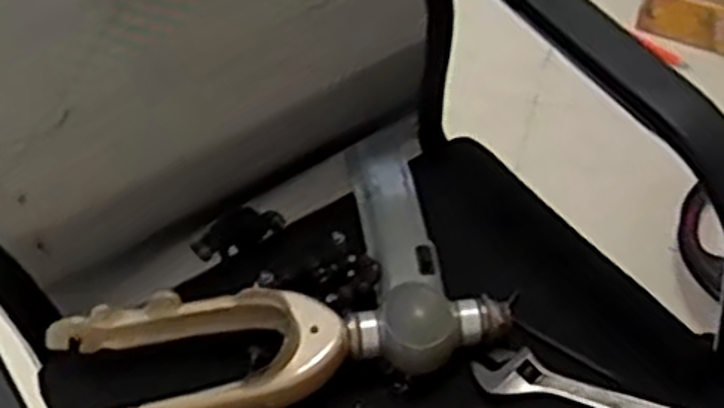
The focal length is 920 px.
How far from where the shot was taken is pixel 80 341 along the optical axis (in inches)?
31.01

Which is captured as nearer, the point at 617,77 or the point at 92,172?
the point at 617,77

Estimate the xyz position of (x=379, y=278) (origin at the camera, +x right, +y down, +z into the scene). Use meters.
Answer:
(0.014, 0.062, 0.770)

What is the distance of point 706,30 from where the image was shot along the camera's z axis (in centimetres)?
158.1

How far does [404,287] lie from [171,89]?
1.293 metres

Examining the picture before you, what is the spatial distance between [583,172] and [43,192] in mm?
888

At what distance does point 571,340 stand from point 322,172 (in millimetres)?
299

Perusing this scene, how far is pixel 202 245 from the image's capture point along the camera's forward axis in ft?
2.832

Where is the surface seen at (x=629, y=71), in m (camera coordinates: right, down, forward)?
(0.196, -0.097, 0.665)

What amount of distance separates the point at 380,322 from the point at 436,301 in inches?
2.00

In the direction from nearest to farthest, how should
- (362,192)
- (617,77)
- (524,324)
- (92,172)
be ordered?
1. (617,77)
2. (524,324)
3. (362,192)
4. (92,172)

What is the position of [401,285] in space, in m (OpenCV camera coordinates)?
(0.033, 0.068, 0.764)

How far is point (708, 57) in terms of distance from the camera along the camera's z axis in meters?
1.604

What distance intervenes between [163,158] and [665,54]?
91.5 cm

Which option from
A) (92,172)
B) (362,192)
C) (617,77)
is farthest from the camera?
(92,172)

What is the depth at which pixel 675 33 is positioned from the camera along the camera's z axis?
1611 mm

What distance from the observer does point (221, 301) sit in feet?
2.472

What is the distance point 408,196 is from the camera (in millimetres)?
849

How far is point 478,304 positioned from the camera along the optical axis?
0.750 m

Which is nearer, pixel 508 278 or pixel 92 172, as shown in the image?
pixel 508 278

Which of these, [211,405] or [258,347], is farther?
[258,347]

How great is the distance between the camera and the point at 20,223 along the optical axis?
1497 millimetres
